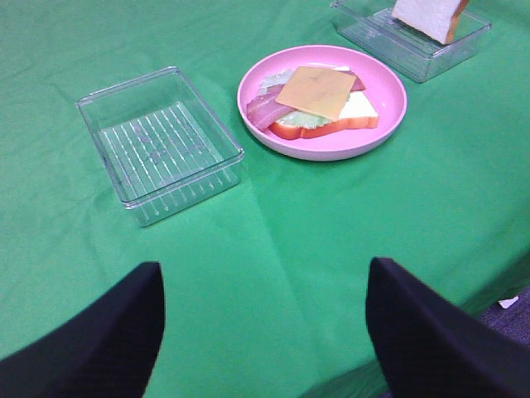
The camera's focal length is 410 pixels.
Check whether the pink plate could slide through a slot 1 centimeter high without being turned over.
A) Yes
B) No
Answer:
B) No
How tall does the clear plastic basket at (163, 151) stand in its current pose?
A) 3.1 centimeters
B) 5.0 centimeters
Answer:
B) 5.0 centimeters
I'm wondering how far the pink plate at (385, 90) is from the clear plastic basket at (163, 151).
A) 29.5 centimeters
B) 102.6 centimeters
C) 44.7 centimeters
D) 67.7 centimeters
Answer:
A) 29.5 centimeters
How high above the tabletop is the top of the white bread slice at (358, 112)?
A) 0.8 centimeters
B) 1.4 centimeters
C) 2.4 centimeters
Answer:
C) 2.4 centimeters
